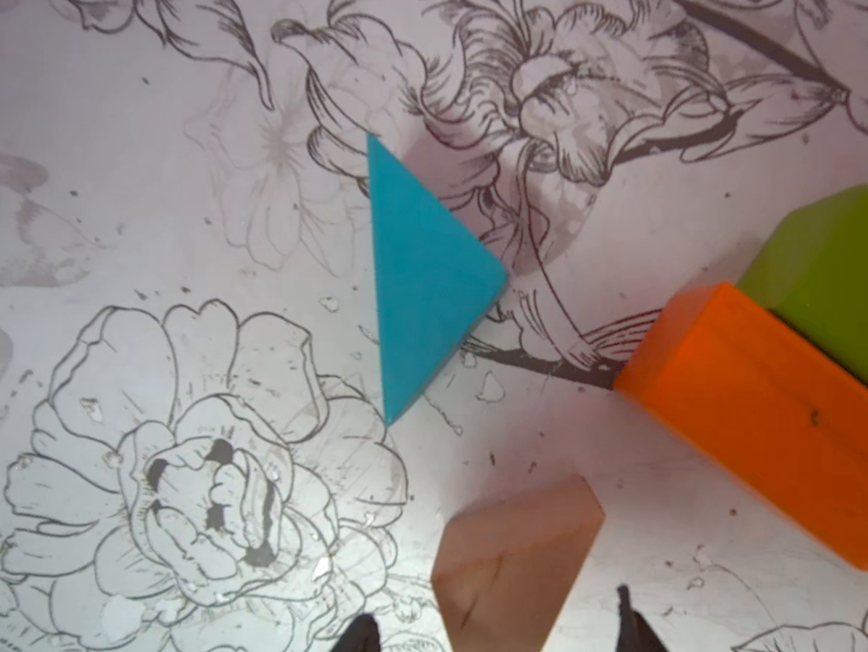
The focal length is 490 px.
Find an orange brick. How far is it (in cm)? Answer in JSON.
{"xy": [784, 421], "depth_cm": 10.5}
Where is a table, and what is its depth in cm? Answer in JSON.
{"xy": [38, 164], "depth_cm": 13.1}
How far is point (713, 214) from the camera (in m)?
0.129
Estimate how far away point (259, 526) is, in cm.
13.6
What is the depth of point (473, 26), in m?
0.127
